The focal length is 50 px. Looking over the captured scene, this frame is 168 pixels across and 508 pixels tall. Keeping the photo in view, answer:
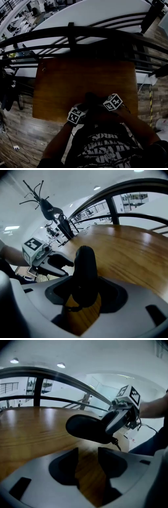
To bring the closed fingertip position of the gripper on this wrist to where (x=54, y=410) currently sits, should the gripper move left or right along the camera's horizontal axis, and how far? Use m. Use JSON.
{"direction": "left", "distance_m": 0.238}

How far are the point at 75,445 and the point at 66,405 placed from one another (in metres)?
2.069

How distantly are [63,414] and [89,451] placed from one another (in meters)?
0.295

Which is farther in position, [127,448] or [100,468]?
[127,448]

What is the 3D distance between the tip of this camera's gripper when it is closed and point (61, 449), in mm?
107

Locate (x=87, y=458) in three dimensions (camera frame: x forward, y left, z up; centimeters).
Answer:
(15.4, -1.1, -12.1)

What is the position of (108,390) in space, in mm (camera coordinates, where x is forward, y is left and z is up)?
(3059, -1772, 2520)

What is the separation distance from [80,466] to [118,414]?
0.197 meters

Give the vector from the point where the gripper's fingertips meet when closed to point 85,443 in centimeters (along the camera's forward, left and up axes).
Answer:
(9.8, 0.9, -3.3)

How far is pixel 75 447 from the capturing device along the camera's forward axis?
0.177 m

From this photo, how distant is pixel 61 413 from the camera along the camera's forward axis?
1.156 ft

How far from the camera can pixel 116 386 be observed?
95.67 inches

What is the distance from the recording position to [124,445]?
280mm

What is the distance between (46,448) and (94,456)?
0.567 ft

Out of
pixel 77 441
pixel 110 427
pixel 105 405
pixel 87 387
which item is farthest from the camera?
pixel 105 405

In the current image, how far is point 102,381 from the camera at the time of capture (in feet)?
9.355

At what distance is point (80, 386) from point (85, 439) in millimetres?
532

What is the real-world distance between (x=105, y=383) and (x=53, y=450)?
4.627 meters

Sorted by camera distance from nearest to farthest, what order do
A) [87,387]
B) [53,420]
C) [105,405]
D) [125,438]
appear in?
[53,420]
[125,438]
[87,387]
[105,405]

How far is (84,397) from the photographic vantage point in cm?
218.2

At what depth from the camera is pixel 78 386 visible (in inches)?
17.83

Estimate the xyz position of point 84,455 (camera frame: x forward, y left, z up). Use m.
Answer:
(0.161, 0.000, -0.112)

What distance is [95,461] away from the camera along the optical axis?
152 millimetres

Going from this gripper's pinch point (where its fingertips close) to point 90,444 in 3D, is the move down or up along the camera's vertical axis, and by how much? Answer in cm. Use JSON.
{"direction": "down", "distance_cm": 3.9}

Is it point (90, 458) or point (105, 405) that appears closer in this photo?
point (90, 458)

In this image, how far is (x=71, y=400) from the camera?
559mm

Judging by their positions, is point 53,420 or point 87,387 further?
point 87,387
